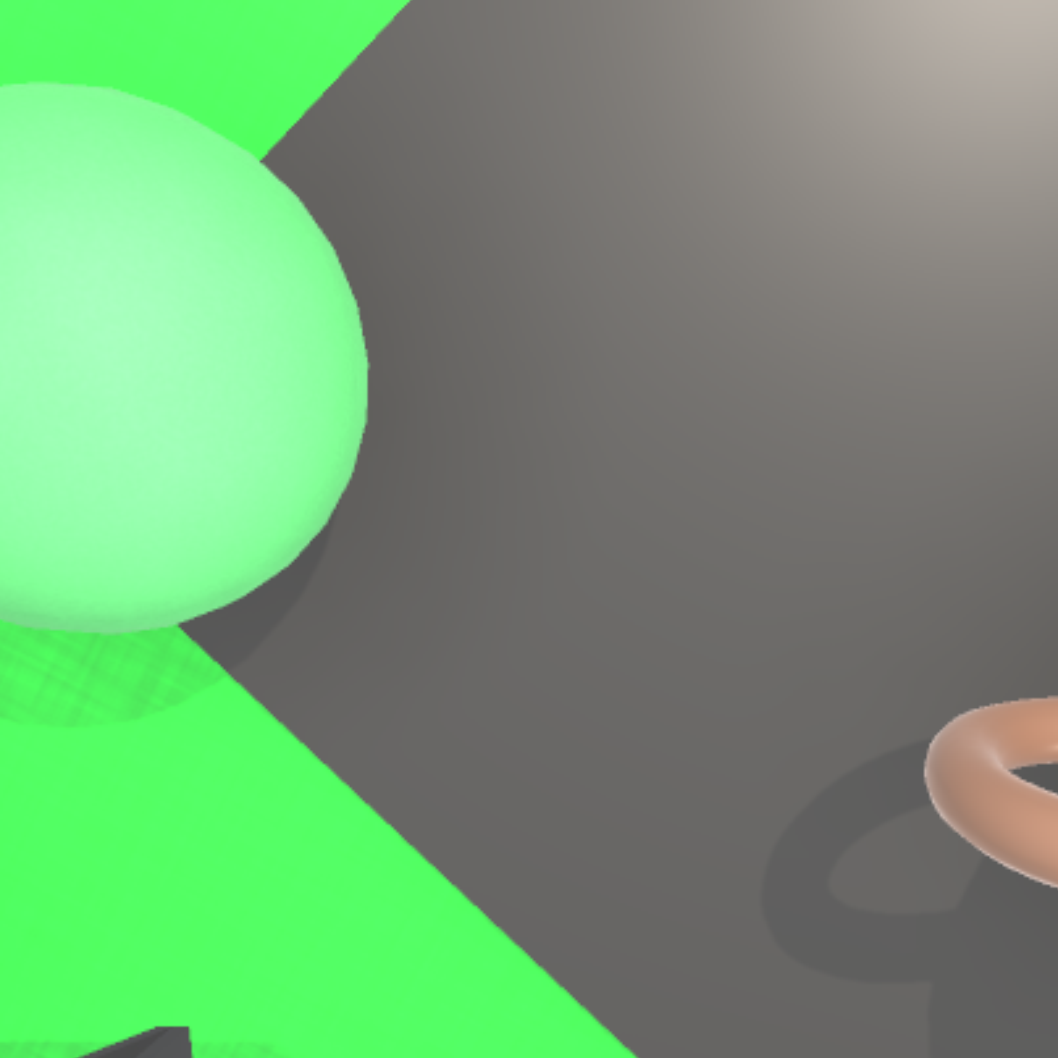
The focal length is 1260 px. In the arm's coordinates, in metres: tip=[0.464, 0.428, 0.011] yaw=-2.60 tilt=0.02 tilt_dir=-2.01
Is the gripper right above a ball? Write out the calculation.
Ball: at (137, 363)
Spot straight below the gripper: (693, 751)
Offset right in the image ≈ -0.060 m
Offset up in the image ≈ 0.063 m
Image right, in the arm's axes = (cos(yaw), sin(yaw)) = (cos(-2.60), sin(-2.60)) = (-0.857, -0.516)
Image up, in the arm's axes = (-sin(yaw), cos(yaw)) = (0.516, -0.857)
Move = offset right * image right + offset up * image up = -0.060 * (-0.857, -0.516) + 0.063 * (0.516, -0.857) = (0.084, -0.023) m
Goal = tip + move = (0.464, 0.428) + (0.084, -0.023) = (0.548, 0.405) m
Distance to move = sqrt(0.084^2 + (-0.023)^2) = 0.087 m
Lined up (within 0.02 m)? 0.087 >= 0.02, so no
